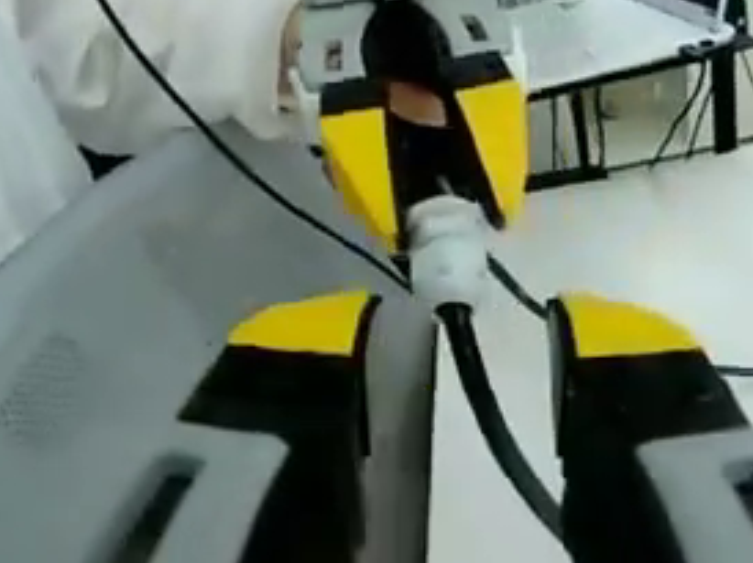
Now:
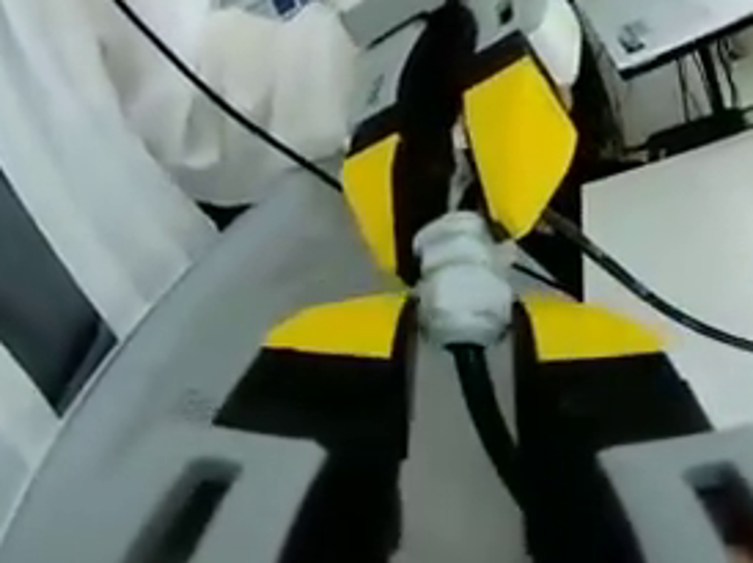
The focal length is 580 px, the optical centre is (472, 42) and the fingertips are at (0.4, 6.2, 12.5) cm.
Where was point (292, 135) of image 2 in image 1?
[189, 93]
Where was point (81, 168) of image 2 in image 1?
out of view
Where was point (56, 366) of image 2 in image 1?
out of view
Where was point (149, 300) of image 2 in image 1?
[24, 231]
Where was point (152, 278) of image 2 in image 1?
[28, 209]
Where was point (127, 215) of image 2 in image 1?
[16, 138]
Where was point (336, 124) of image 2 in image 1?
[237, 90]
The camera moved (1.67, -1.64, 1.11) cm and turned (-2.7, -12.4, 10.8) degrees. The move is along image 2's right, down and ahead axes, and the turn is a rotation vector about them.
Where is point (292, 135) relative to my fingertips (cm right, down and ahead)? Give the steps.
In image 1: (189, 93)
Lens distortion: too large to triangulate
Depth by eye: about 34.5 cm
Right of the camera: about -11.2 cm
Down from the camera: about 5.8 cm
From the fingertips = (right, down, depth) - fingertips = (-11.2, 5.8, 34.5) - (0.4, 6.2, 12.5) = (-11.6, -0.4, 22.0) cm
Would closing now pinch that exact spot? no
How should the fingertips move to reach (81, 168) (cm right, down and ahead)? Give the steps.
In image 1: out of view, so can't triangulate
Depth by eye: about 24.1 cm
Right of the camera: about -19.9 cm
Down from the camera: about 6.4 cm
From the fingertips = (right, down, depth) - fingertips = (-19.9, 6.4, 24.1) - (0.4, 6.2, 12.5) = (-20.3, 0.2, 11.6) cm
Would closing now pinch that exact spot? no
